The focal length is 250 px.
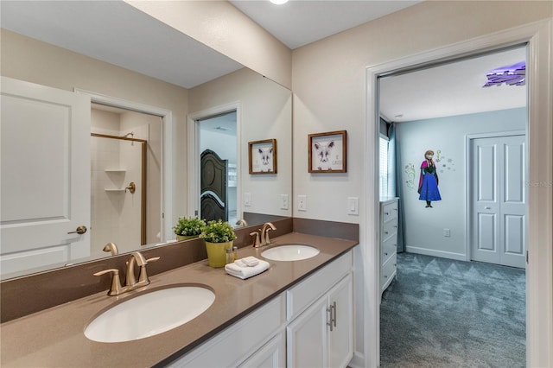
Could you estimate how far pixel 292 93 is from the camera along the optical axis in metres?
2.09

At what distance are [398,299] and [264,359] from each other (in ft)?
7.60

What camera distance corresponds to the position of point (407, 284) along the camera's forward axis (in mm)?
3160

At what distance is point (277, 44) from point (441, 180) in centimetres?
379

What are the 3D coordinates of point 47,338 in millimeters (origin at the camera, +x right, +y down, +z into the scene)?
(-641, 431, 707)

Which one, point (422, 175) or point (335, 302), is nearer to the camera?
point (335, 302)

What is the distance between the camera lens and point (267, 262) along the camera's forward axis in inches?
52.4

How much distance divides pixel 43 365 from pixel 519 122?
17.5 feet

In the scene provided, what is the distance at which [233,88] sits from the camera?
167cm

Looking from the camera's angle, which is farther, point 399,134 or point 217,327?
point 399,134

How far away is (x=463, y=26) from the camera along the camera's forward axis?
1.40 metres

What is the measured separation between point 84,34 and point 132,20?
0.24 meters

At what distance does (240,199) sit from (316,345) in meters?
0.98

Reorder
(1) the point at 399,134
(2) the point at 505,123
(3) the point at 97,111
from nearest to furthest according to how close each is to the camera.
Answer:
(3) the point at 97,111, (2) the point at 505,123, (1) the point at 399,134

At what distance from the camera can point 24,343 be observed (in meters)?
0.69

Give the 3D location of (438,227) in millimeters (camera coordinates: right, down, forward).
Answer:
(2783, 750, 4348)

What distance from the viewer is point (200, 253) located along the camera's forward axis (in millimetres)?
1383

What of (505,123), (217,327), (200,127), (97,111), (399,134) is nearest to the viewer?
(217,327)

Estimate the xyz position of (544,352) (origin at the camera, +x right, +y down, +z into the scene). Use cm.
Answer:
(129, 81, 122)

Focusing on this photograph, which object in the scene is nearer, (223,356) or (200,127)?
(223,356)

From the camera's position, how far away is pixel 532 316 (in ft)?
4.09

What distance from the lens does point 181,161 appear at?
140 centimetres

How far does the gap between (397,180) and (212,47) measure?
4.15 m
